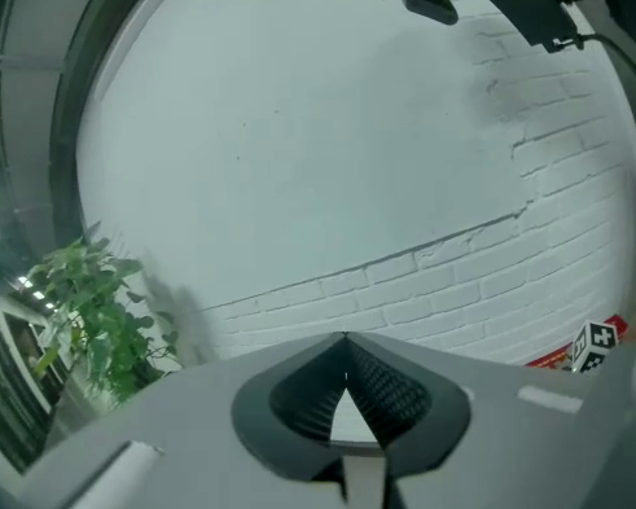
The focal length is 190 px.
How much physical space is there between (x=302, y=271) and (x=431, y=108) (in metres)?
0.461

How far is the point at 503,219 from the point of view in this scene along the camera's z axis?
0.934 ft

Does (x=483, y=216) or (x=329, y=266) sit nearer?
(x=483, y=216)

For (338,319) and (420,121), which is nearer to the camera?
(420,121)

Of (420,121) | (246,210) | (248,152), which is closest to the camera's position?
(420,121)

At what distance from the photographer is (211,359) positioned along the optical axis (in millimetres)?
913

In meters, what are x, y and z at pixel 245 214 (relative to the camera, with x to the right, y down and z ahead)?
(-0.192, -0.103, 0.505)

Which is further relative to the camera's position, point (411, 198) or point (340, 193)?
point (340, 193)

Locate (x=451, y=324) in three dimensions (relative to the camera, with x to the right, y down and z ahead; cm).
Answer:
(32.0, 17.9, 40.1)

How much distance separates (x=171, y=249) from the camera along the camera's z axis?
0.706 metres

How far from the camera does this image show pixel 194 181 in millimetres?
540

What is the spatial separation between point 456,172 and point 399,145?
12.3 centimetres

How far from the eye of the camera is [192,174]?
0.535m

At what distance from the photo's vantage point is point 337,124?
13.65 inches

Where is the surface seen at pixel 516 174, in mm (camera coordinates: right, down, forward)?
(379, -154, 244)

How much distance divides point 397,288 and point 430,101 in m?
0.401

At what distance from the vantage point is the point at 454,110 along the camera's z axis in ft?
0.835

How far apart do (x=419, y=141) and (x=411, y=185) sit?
0.087 meters

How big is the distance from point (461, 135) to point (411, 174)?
4.98 inches

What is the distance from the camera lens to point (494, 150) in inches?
9.80

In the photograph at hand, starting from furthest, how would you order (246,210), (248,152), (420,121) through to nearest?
(246,210), (248,152), (420,121)

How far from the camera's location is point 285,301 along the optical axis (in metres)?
0.560

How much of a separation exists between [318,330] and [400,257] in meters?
0.324
